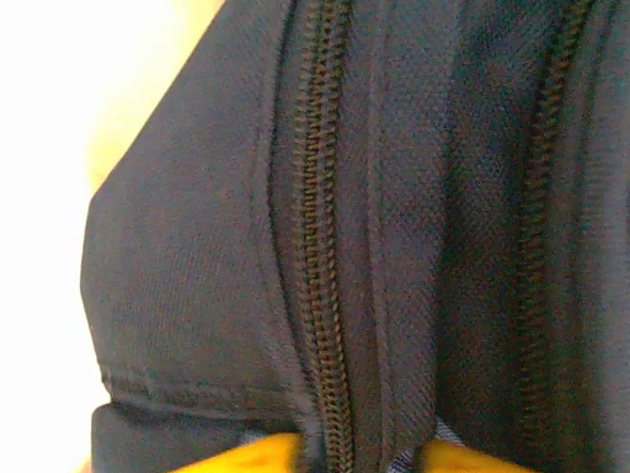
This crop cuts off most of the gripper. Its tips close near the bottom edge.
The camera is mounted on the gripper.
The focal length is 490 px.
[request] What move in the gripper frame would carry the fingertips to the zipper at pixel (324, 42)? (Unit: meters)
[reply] 0.006 m to the left, 0.073 m up, 0.022 m forward
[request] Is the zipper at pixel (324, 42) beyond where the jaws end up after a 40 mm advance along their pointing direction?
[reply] No
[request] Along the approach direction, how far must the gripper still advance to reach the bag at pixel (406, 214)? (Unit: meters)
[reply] 0.010 m
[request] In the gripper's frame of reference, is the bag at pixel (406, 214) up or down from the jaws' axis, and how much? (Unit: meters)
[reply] 0.046 m up
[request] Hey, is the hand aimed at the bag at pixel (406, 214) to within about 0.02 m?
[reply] No
